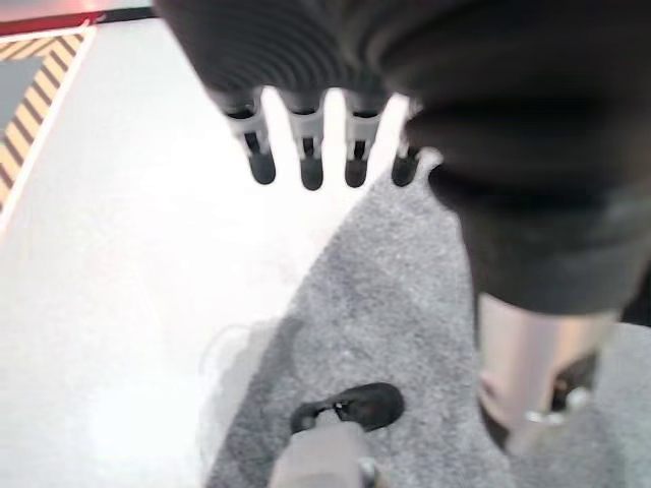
hey which is further back, pixel (x=450, y=229) or pixel (x=524, y=267)
pixel (x=450, y=229)
At what distance from the camera does pixel (x=283, y=206) appear (centimetres)?
70
Depth-wise, pixel (x=17, y=228) or pixel (x=59, y=429): which comes first?
pixel (x=59, y=429)
From where this photo was taken, how far away is pixel (x=378, y=435) (centimetres)?
55
Estimate the real-world distance between pixel (x=17, y=228) and pixel (x=378, y=435). I need it in centimetres.
81
Estimate the distance from the camera to pixel (x=421, y=431). I need it in centimetres.
55
What distance separates pixel (x=59, y=429) from pixel (x=524, y=267) (centimetres)?
72
